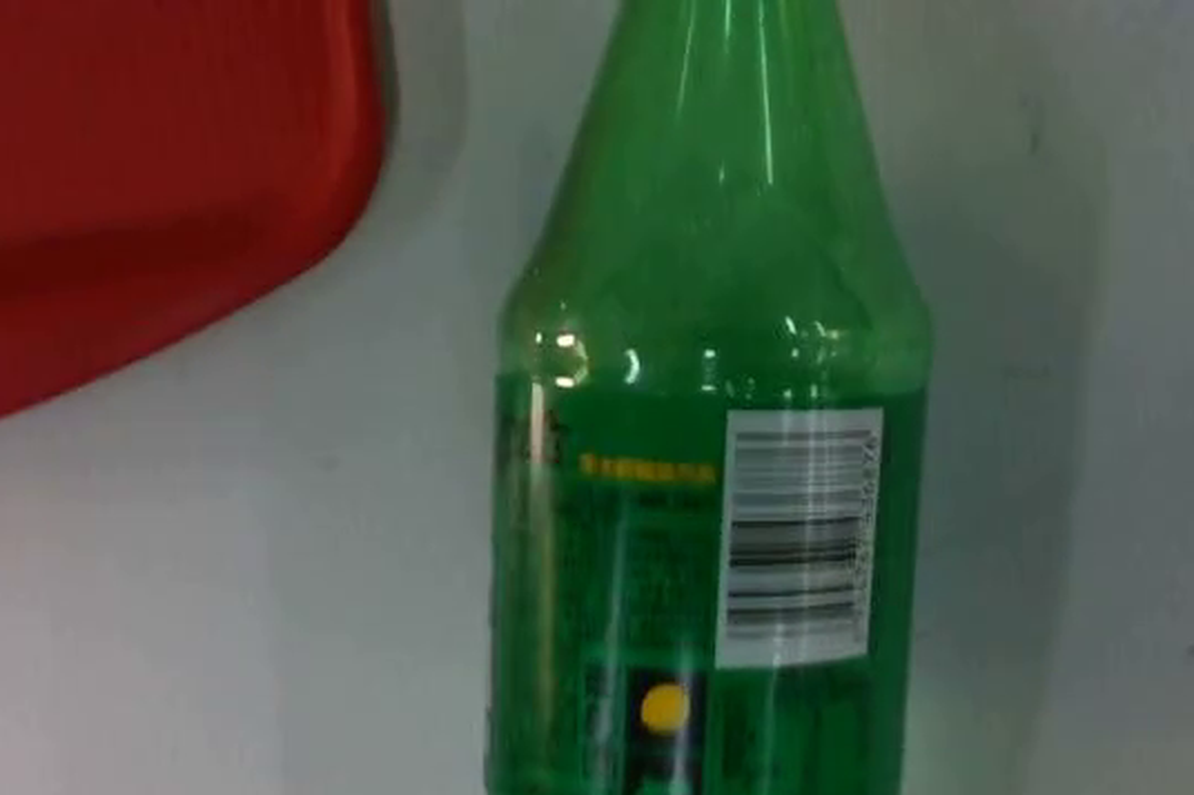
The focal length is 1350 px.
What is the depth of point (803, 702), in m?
0.179
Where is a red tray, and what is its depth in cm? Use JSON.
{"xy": [136, 165], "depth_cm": 22.9}
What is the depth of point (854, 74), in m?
0.214
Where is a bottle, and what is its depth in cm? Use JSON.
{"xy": [716, 335], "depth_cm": 17.0}
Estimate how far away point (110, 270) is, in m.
0.226
